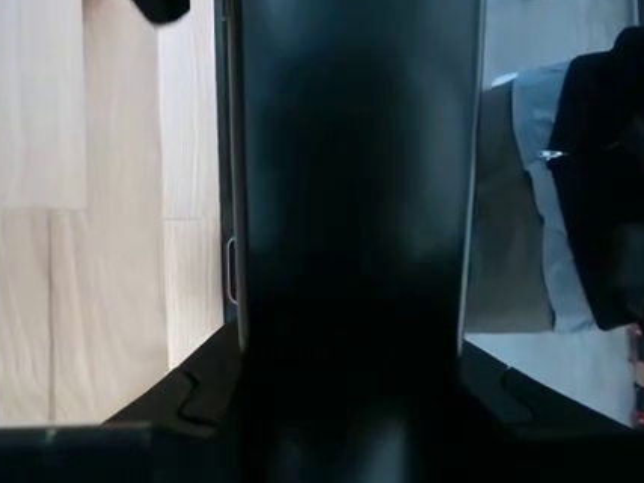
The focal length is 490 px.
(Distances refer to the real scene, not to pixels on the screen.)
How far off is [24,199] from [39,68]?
0.069 metres

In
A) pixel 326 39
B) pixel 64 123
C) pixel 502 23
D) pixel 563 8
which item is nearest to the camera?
pixel 326 39

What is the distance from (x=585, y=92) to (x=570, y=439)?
22.18 inches

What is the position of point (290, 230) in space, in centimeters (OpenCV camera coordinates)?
(-0.4, -0.2, 6.7)

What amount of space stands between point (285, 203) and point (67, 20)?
25.2cm

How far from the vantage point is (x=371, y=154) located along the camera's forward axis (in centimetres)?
6.5

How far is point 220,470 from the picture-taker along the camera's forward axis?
0.061m

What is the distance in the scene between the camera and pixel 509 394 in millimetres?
69

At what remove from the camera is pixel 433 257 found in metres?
0.069

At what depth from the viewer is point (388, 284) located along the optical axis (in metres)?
0.069

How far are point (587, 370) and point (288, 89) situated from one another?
10.638 ft

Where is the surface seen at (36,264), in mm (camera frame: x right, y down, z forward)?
(-144, 12, 234)

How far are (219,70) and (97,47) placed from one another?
87mm

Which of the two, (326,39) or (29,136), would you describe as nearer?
(326,39)

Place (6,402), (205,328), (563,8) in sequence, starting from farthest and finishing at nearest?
(563,8), (205,328), (6,402)

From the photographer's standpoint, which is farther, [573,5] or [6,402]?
[573,5]

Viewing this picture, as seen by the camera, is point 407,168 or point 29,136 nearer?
point 407,168

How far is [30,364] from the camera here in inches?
9.06

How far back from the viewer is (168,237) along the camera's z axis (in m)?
0.294

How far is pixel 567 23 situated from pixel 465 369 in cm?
391.3

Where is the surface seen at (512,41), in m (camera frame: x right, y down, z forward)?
(1.079, -1.146, 2.877)

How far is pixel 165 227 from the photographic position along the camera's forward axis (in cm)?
29.2

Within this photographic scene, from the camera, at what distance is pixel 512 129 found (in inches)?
22.51
